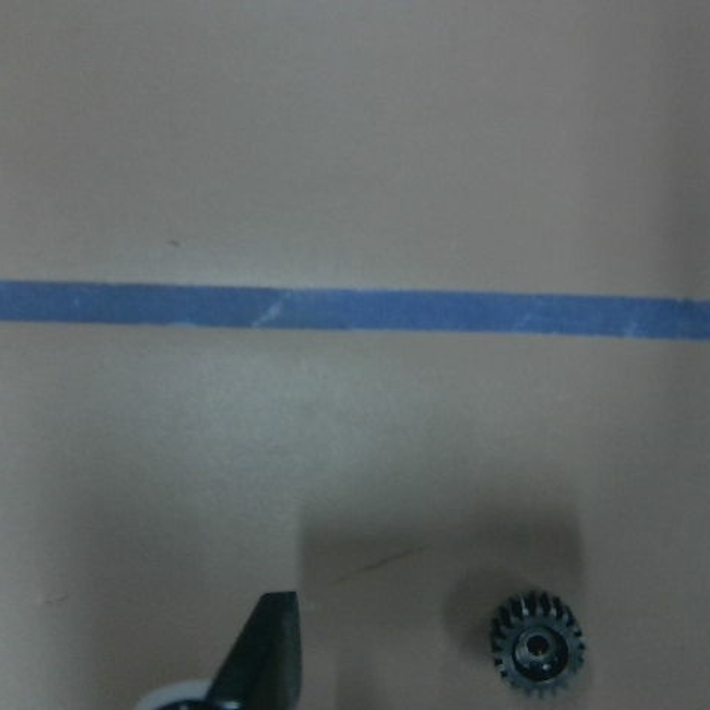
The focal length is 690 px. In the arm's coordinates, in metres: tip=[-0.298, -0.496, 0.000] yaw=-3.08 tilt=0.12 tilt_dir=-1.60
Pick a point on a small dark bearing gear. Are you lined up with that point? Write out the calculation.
Small dark bearing gear: pixel (537, 642)
Where the gripper would land: (501, 590)
Error right in the image ≈ 0.008 m
Error up in the image ≈ -0.012 m
Image right, in the arm's axes = (cos(yaw), sin(yaw)) = (cos(-3.08), sin(-3.08)) = (-0.998, -0.062)
Image up, in the arm's axes = (-sin(yaw), cos(yaw)) = (0.062, -0.998)
Move = error right * image right + error up * image up = 0.008 * (-0.998, -0.062) + (-0.012) * (0.062, -0.998) = (-0.009, 0.011) m
New position = tip + move = (-0.298, -0.496) + (-0.009, 0.011) = (-0.307, -0.485) m
Length of the move = sqrt((-0.009)^2 + 0.011^2) = 0.014 m
Lined up (within 0.02 m)? 0.014 < 0.02, so yes
